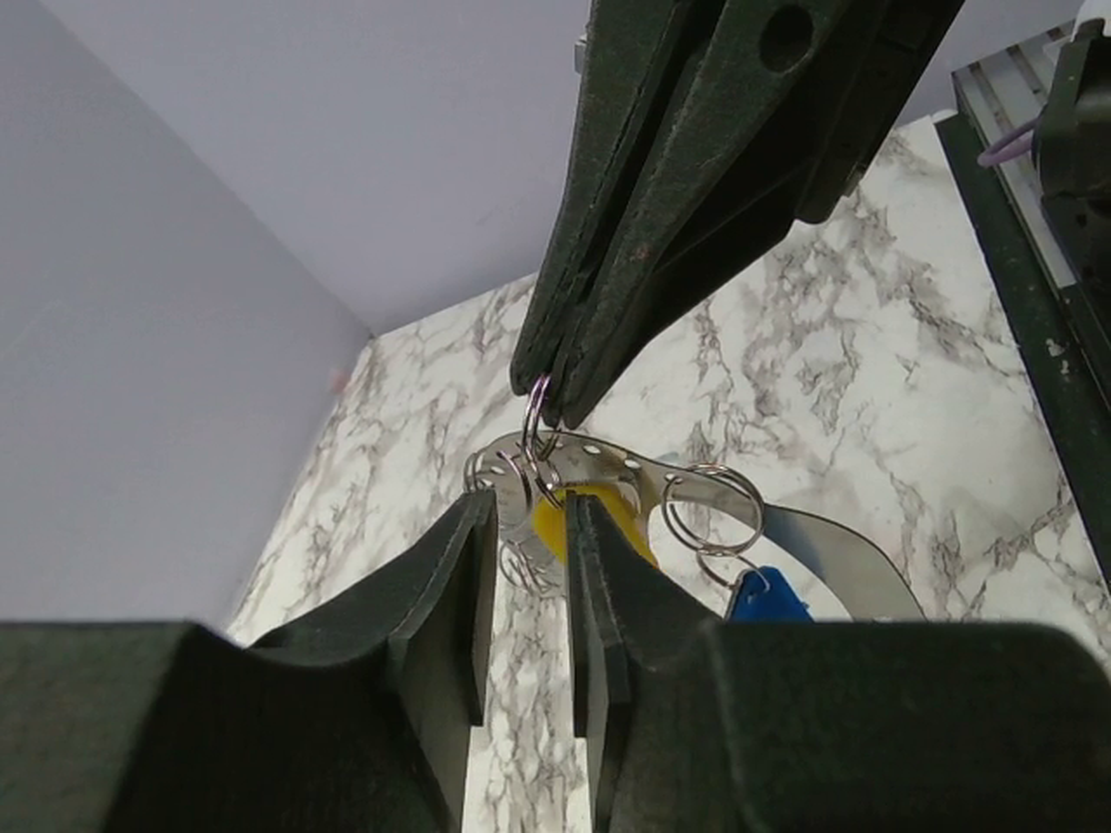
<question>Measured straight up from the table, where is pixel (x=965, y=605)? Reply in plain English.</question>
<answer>It's 0.0cm up.</answer>
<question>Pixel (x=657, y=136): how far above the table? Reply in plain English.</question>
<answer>Its height is 31.0cm.</answer>
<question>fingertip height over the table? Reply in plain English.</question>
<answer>The drop is 26.3cm.</answer>
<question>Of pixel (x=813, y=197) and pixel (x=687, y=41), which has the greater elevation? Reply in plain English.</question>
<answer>It's pixel (x=687, y=41).</answer>
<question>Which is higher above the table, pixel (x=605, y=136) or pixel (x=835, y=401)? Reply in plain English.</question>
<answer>Pixel (x=605, y=136) is higher.</answer>
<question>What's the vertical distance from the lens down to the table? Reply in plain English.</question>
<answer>It's 36.1cm up.</answer>
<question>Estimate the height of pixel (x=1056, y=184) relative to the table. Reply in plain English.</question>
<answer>Its height is 10.6cm.</answer>
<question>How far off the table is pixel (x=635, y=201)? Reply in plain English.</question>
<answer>It's 30.3cm up.</answer>
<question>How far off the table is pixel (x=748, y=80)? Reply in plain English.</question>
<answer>It's 31.3cm up.</answer>
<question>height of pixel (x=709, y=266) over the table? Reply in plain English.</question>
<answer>Its height is 27.2cm.</answer>
